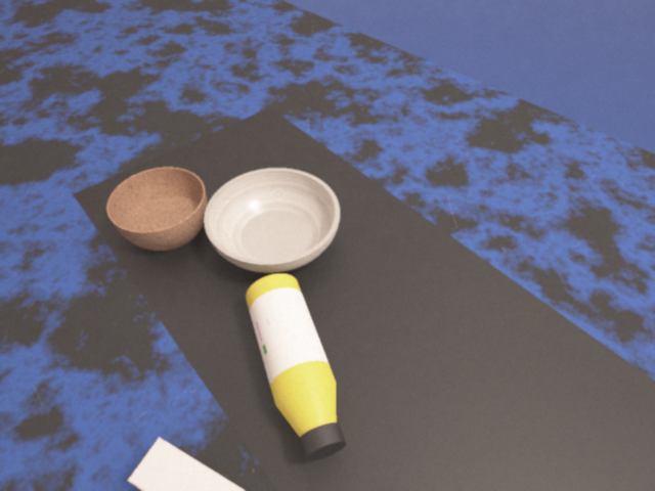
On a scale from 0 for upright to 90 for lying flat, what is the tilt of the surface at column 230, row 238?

54°.

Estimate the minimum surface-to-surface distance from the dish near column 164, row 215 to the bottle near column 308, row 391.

10 cm.

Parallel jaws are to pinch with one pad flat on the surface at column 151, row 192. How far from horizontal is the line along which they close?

20°.

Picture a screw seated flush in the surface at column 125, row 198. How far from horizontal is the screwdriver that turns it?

9°.

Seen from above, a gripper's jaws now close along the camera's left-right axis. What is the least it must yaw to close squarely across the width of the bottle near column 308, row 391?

20°.

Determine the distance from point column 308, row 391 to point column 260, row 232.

19 cm.

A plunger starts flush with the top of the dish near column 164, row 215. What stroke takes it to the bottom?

3 cm.

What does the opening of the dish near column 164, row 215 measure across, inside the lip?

9 cm.

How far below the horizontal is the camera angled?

50°.

